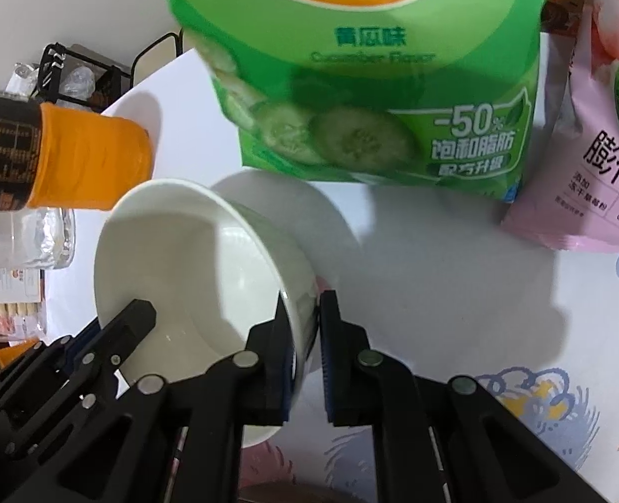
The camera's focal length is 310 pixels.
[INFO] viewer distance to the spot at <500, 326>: 124 mm
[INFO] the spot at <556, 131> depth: 79 mm
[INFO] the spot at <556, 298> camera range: 112 mm
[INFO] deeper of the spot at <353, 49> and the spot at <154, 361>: The spot at <154, 361>
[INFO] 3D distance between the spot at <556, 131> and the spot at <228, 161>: 159 mm
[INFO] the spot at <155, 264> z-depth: 153 mm
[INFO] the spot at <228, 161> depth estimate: 161 mm
